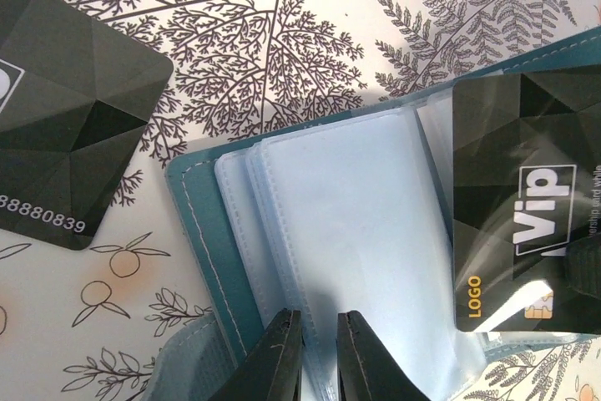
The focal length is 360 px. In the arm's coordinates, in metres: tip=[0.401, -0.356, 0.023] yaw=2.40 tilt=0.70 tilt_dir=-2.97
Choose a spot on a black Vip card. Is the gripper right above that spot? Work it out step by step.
Black Vip card: at (558, 148)
Where the gripper would land: (319, 329)
Gap right in the picture ≈ 0.067 m
Gap up in the picture ≈ 0.049 m
Picture right, in the arm's axes = (cos(yaw), sin(yaw)) = (cos(2.40), sin(2.40)) = (-0.737, 0.675)
Picture up, in the arm's axes = (-sin(yaw), cos(yaw)) = (-0.675, -0.737)
Move = gap right * picture right + gap up * picture up = 0.067 * (-0.737, 0.675) + 0.049 * (-0.675, -0.737) = (-0.082, 0.009) m
New position = tip + move = (0.401, -0.356) + (-0.082, 0.009) = (0.319, -0.347) m
Distance to move = sqrt((-0.082)^2 + 0.009^2) = 0.082 m
Lined up (within 0.02 m)? 0.082 >= 0.02, so no
